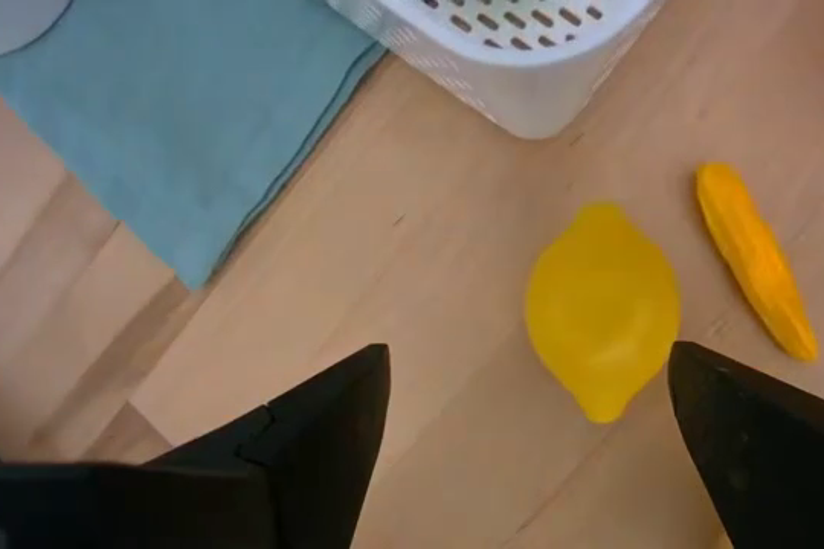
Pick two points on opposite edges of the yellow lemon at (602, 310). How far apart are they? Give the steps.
True size ≈ 4.4 cm
Edge pixels: (545, 364), (662, 255)
Size in the image = √((662 - 545)² + (364 - 255)²) = 160 px
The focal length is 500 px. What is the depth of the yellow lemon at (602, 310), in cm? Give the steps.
Distance from the camera = focal length · true size / size in the image = 500 · 4.4 / 160 = 13.8 cm
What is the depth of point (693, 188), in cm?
15.8
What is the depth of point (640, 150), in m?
0.160
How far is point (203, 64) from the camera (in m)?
0.181
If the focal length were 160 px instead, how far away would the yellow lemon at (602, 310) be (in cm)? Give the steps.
Distance from the camera = focal length · true size / size in the image = 160 · 4.4 / 160 = 4.4 cm
